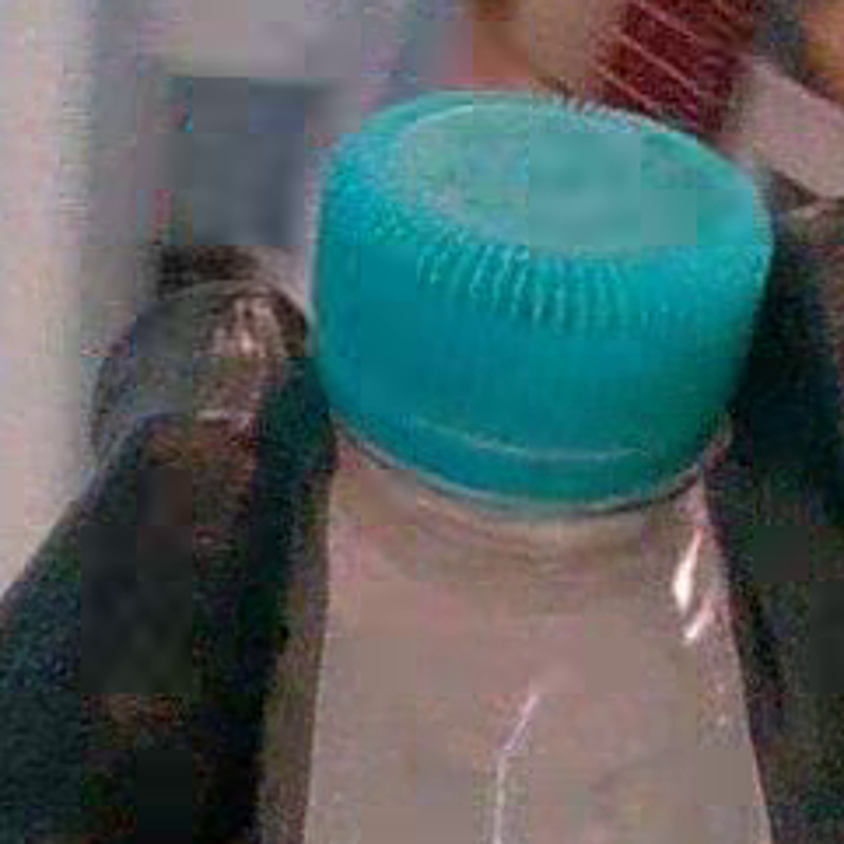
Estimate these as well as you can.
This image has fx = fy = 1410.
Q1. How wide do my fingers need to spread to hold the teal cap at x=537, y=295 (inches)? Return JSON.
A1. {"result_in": 1.1}

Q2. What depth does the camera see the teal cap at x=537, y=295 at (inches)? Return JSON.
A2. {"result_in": 3.2}

